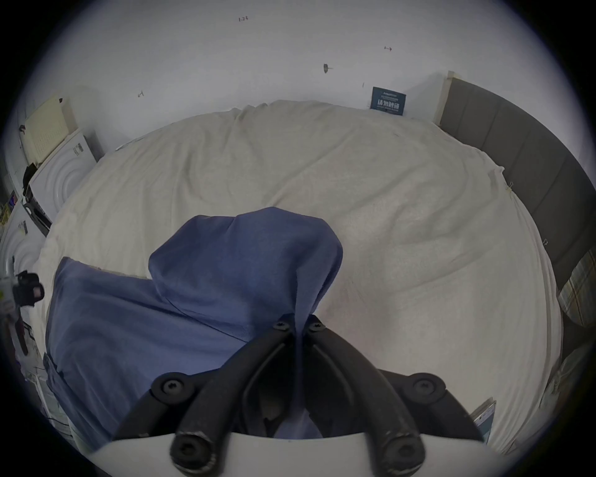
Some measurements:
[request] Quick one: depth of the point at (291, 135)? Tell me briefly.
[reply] The depth is 34.6 cm.
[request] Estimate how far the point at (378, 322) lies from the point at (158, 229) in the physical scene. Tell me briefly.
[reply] It's about 29.1 cm.
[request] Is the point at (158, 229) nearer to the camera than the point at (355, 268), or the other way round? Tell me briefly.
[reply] The point at (355, 268) is nearer the lens.
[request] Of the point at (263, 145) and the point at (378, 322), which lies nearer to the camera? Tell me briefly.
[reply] I'd say the point at (378, 322).
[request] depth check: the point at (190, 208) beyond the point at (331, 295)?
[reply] Yep
